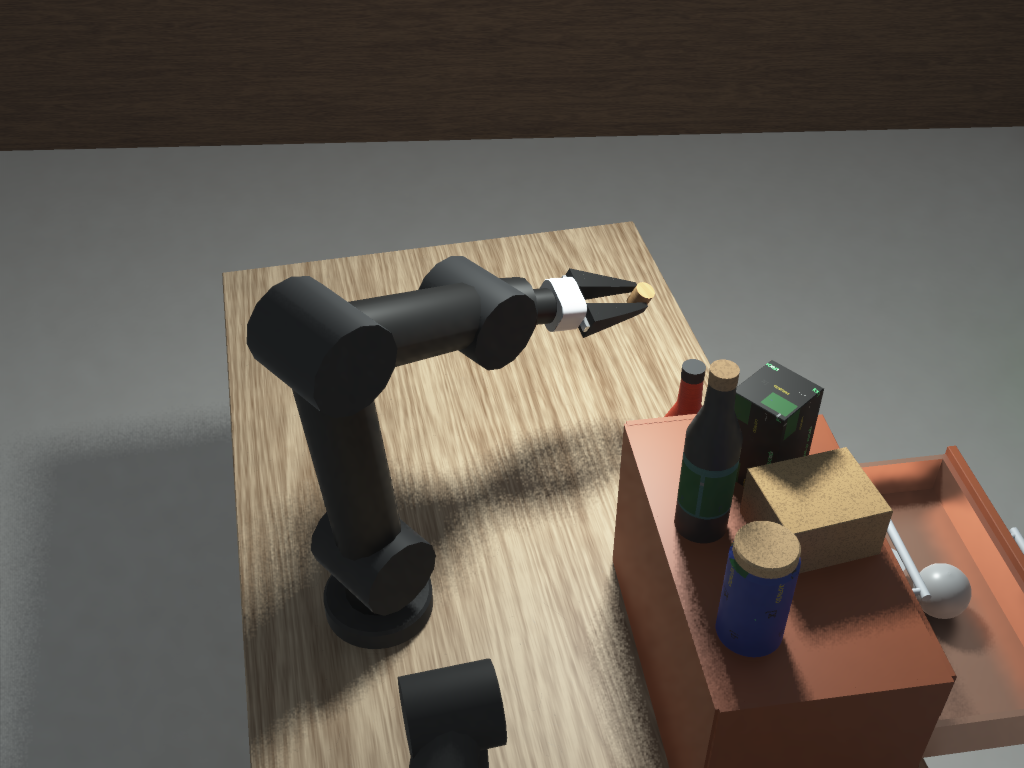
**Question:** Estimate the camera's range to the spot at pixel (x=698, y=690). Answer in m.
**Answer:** 1.20 metres.

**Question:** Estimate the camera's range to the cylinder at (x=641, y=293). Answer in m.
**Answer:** 1.63 metres.

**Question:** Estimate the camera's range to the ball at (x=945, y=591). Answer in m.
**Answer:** 1.38 metres.

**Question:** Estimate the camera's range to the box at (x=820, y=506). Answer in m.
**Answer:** 1.25 metres.

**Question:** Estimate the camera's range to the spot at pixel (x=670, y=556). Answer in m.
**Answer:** 1.29 metres.

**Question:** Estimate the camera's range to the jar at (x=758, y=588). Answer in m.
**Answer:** 1.11 metres.

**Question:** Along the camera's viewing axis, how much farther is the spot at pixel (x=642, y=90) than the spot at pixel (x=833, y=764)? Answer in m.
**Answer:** 2.77 metres.

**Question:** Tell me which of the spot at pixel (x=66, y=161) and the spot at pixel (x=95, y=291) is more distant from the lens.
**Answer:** The spot at pixel (x=66, y=161).

